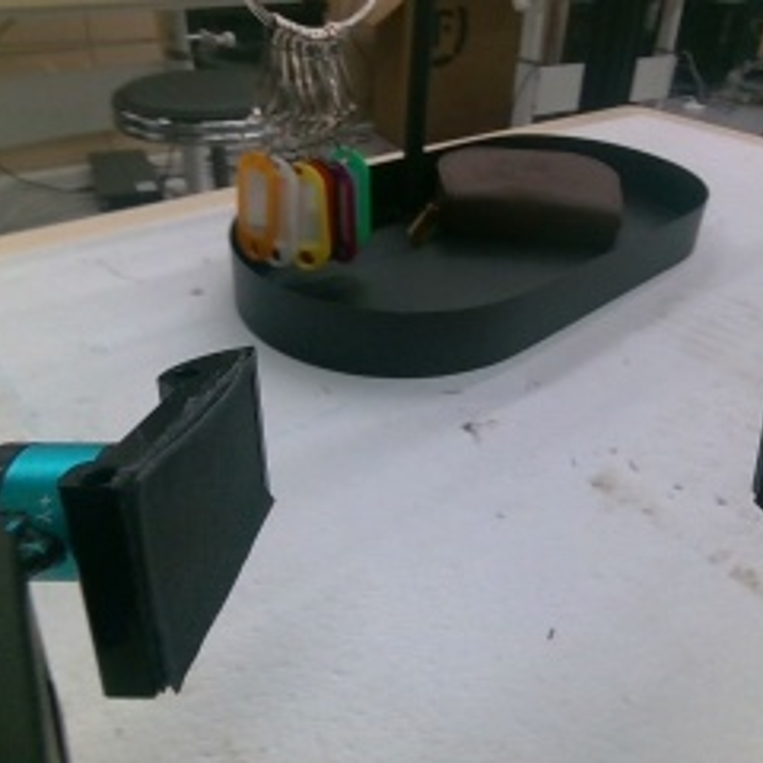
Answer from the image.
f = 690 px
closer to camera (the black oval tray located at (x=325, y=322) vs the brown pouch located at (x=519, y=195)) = The black oval tray
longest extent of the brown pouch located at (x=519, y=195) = 10.1 centimeters
